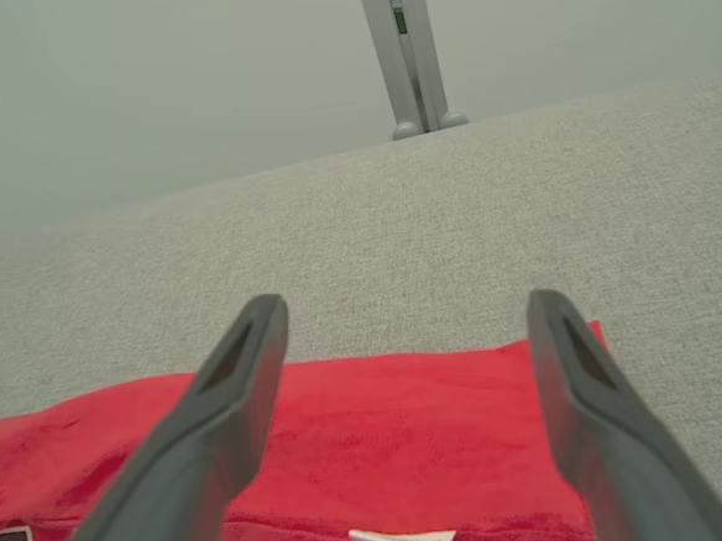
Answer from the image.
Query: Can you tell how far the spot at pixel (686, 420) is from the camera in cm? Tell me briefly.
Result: Maybe 21.7 cm.
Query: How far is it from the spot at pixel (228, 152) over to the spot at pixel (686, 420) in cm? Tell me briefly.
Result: Around 80.0 cm, point to point.
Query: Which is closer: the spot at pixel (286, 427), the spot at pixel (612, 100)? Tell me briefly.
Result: Closer: the spot at pixel (286, 427)
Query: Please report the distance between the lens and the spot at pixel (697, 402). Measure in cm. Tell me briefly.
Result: It's about 22.1 cm away.
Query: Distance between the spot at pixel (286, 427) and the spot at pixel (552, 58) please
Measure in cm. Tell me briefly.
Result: Just about 71.5 cm.
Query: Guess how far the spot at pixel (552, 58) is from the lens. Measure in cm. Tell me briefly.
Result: 79.5 cm.
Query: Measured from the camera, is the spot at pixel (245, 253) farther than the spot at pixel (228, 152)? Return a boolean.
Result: False
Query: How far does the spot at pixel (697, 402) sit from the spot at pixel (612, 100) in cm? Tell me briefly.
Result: 30.6 cm or so.
